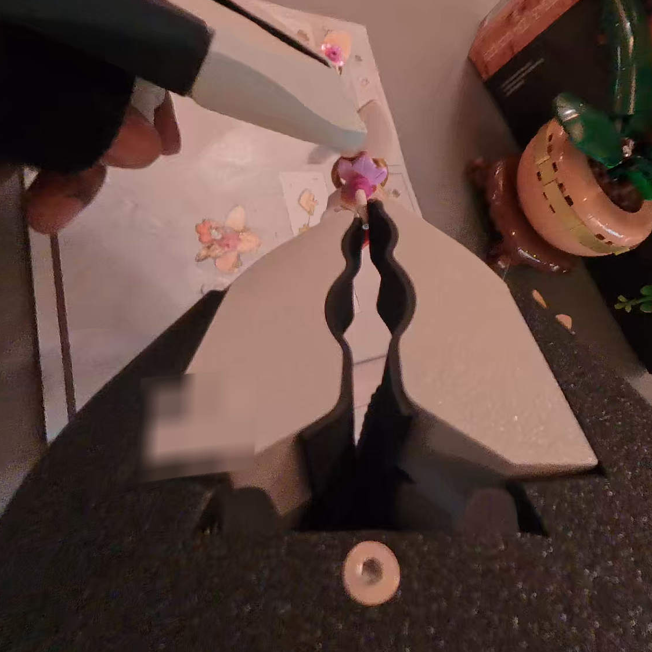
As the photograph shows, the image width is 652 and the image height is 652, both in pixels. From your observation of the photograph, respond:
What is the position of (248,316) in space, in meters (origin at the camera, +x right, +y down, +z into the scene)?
(-0.014, -0.003, 0.090)

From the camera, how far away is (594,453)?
0.215 feet

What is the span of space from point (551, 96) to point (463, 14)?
10.8 cm

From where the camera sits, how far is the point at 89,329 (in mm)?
171

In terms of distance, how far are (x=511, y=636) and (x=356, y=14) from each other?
0.310m

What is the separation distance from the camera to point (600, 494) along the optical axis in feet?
0.202

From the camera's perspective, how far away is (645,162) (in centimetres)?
18.7

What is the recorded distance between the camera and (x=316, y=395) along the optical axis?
7.6 centimetres

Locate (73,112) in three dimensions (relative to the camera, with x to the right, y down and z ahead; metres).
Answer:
(-0.049, -0.042, 0.091)

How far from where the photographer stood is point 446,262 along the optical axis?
100 mm

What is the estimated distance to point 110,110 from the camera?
0.305 feet

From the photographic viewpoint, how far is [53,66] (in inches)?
3.37

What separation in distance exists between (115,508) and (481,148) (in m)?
0.294

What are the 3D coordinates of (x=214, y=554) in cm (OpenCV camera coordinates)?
(-1.1, 2.4, 5.7)

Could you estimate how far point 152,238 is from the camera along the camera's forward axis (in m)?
0.186
